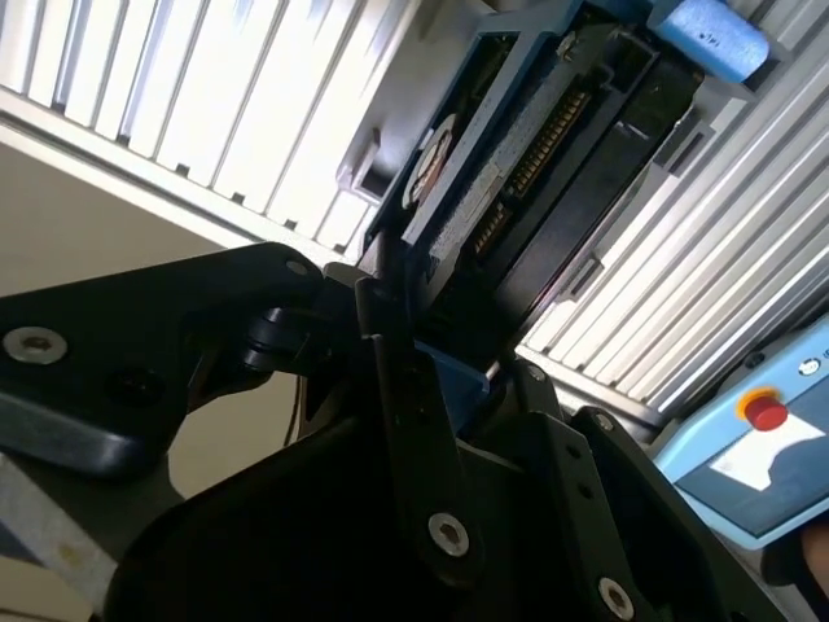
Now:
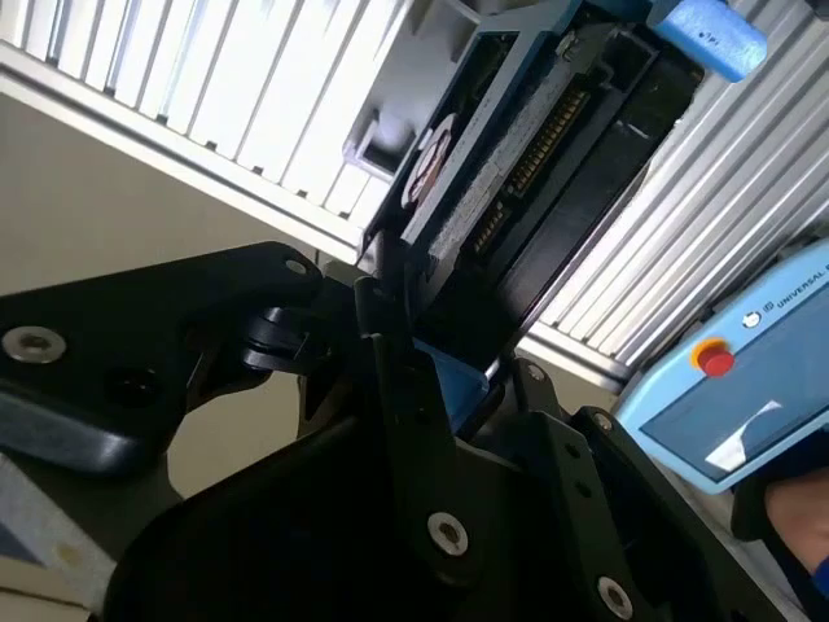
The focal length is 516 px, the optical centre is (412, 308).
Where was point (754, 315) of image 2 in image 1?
[812, 362]
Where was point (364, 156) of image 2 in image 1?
[362, 185]
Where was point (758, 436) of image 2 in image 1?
[805, 489]
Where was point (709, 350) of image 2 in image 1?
[758, 400]
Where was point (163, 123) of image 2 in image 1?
[126, 144]
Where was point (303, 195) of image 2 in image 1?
[292, 226]
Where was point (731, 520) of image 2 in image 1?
[761, 562]
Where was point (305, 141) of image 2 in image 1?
[292, 165]
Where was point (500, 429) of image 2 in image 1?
on the gripper
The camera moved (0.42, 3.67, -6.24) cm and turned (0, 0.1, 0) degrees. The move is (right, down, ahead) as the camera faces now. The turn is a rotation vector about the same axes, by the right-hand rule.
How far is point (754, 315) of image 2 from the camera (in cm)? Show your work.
Same point in image 1: (812, 362)
Lens distortion: small
With the camera's turn undone = (812, 362) rotated by (0, -0.1, 0) degrees = (811, 362)
Shift in x = 811 - 754 = 57 px
Pixels from centre = 811 - 412 = 399 px
Depth = (focal length · move right - pixels from centre · move ahead) / shift = (516 · 0.42 - 399 · (-6.24)) / 57 = (216.72 - (-2489.76)) / 57 = 2706.48 / 57 = 47.5 cm
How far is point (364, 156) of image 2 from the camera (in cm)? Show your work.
Same point in image 1: (362, 185)
Lens distortion: small
With the camera's turn undone = (362, 185) rotated by (0, -0.1, 0) degrees = (361, 185)
Shift in y = 185 - 156 = 29 px
Pixels from centre = 185 - 308 = -123 px
Depth = (focal length · move down - pixels from centre · move ahead) / shift = (516 · 3.67 - (-123) · (-6.24)) / 29 = (1893.72 - 767.52) / 29 = 1126.2 / 29 = 38.8 cm
